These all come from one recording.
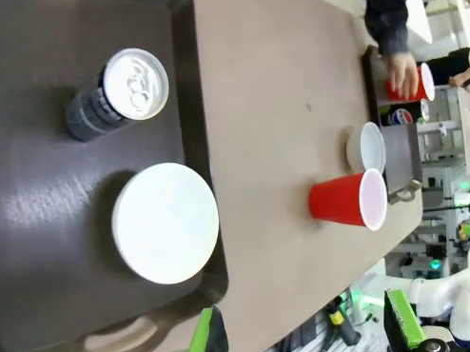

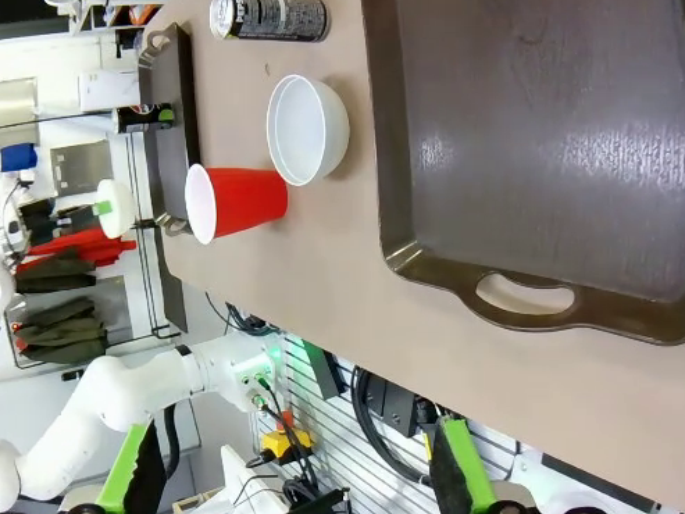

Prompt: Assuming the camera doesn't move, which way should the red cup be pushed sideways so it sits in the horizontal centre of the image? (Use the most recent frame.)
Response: Right.

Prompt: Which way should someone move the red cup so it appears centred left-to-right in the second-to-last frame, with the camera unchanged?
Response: Left.

